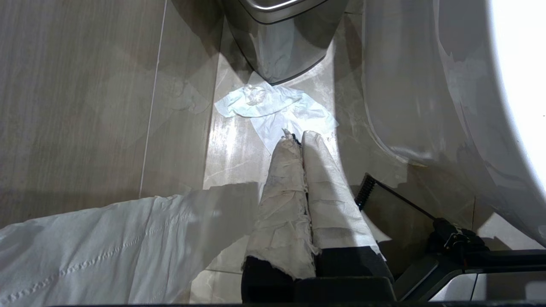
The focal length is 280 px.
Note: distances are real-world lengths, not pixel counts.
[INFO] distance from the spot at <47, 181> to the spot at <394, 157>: 63 centimeters
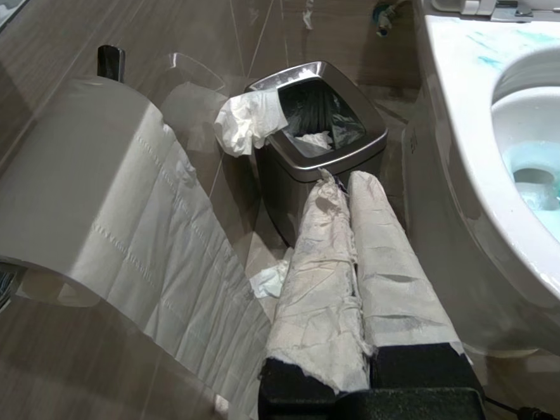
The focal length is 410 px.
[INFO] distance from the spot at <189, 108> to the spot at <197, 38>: 9 centimeters
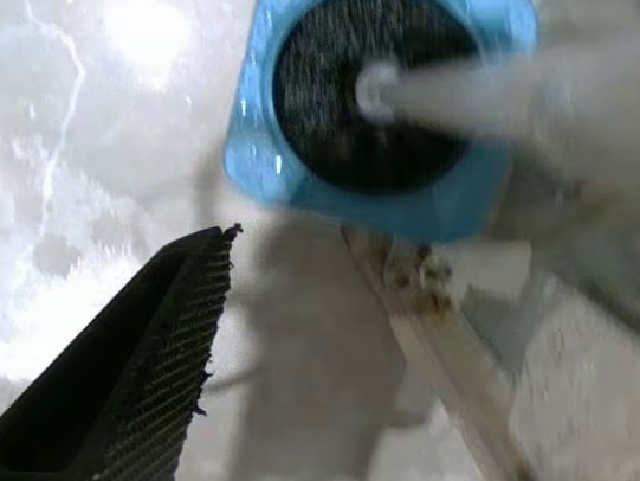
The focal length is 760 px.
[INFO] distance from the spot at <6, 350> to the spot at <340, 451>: 21 centimeters
